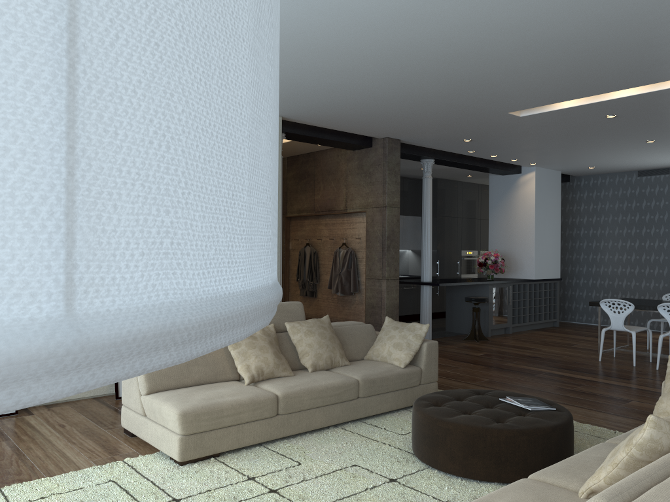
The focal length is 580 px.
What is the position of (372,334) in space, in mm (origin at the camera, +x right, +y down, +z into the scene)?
(363, 812, 5606)

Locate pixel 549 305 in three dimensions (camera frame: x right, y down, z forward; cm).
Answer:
(411, 105, 1113)

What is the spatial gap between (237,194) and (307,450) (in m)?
4.06

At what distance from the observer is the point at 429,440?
12.1 ft

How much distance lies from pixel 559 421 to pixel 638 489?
6.29 ft

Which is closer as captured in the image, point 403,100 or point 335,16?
point 335,16

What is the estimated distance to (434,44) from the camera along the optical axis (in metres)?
4.46

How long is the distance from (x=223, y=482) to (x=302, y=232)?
21.0ft

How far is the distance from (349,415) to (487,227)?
967cm

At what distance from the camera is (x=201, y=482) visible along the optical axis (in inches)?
135

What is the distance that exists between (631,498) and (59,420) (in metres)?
4.38

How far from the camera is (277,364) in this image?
456 centimetres

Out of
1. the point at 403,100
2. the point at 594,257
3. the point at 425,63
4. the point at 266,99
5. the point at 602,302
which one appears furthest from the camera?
the point at 594,257

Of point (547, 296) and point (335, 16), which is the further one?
point (547, 296)

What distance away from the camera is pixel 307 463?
3.76m

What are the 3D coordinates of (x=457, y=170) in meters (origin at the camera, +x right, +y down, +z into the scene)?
(2.38, -1.55, 11.23)

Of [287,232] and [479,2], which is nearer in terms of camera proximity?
[479,2]

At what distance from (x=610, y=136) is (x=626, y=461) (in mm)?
6582

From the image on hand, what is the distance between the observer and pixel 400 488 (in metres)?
3.38

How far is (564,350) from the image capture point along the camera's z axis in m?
8.41

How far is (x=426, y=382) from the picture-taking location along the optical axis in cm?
523

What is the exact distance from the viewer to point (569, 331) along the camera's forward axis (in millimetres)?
10583

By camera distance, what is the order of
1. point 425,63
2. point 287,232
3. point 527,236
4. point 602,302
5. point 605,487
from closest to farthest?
1. point 605,487
2. point 425,63
3. point 602,302
4. point 287,232
5. point 527,236
